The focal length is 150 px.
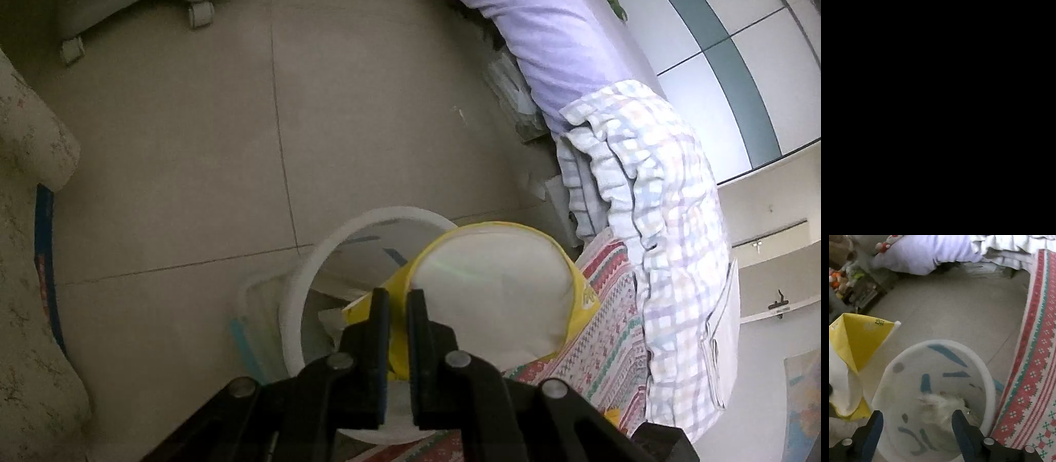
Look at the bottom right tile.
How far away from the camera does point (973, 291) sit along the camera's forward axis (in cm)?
80.2

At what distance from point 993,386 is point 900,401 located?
16.2cm

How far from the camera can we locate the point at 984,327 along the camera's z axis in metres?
0.648

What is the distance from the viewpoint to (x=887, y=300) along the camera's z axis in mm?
1250

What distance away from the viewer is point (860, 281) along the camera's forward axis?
120.5 cm

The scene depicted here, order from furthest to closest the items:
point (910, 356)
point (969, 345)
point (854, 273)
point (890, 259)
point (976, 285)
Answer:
point (854, 273)
point (890, 259)
point (976, 285)
point (969, 345)
point (910, 356)

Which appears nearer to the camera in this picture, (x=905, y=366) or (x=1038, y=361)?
(x=1038, y=361)

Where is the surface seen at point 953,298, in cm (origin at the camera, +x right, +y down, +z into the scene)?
(7.0, -29.2, 83.4)

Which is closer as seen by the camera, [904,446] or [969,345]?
[904,446]

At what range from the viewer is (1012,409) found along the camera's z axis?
118 millimetres

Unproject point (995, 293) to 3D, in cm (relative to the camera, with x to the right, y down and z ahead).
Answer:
(29.1, -30.5, 72.3)

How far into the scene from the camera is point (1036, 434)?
0.094 metres

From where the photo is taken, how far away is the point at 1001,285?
2.404 ft

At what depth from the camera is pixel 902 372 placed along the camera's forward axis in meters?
0.240

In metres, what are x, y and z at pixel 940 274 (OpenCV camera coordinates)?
(0.007, -0.583, 1.058)

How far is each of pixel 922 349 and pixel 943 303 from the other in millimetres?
679

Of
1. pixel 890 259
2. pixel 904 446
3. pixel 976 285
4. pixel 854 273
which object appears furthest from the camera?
pixel 854 273

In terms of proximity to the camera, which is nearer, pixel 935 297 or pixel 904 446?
pixel 904 446

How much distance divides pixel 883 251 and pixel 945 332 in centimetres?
87.0

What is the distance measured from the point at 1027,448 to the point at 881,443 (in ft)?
0.620

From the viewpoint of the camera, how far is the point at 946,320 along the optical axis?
765 mm

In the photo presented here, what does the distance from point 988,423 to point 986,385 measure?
41mm

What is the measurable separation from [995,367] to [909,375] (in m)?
0.394
